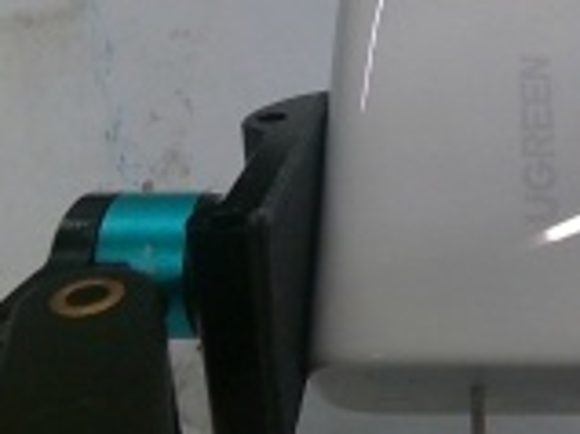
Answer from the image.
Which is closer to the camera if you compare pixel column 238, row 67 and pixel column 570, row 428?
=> Pixel column 570, row 428.
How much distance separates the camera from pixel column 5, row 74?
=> About 19.7 cm.
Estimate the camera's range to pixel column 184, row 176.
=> About 17.3 cm.
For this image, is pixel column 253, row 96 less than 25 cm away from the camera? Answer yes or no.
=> Yes.
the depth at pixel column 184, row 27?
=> About 19.4 cm.
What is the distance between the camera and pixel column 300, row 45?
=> About 18.5 cm.
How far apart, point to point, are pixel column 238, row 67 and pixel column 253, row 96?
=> About 1.0 cm.
